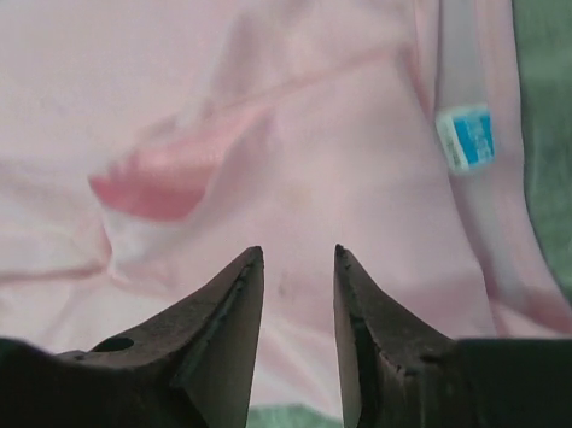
What advance is still needed to bring the fingertips level with the pink cloth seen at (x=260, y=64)? 0.091m more.
Left or right of the claw is the pink cloth? That's left.
